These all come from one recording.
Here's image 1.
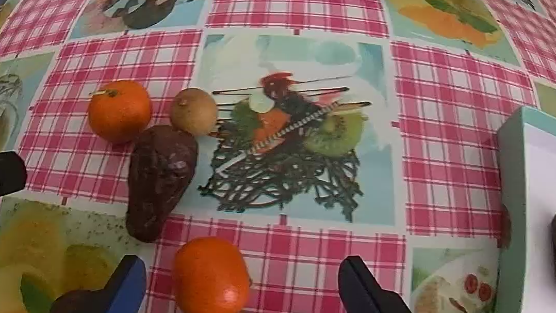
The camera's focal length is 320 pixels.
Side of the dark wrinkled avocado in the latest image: left.
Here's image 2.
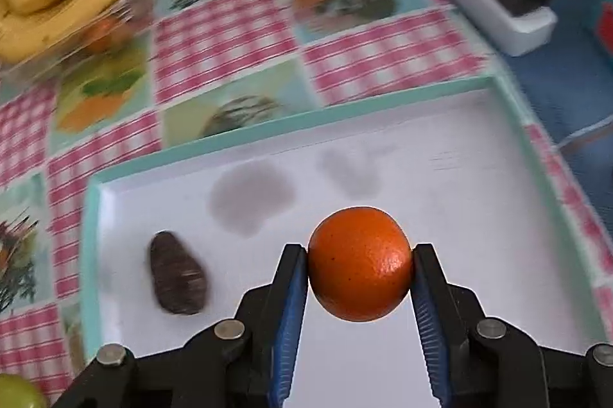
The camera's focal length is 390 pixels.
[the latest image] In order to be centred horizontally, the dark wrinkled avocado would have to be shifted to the right.
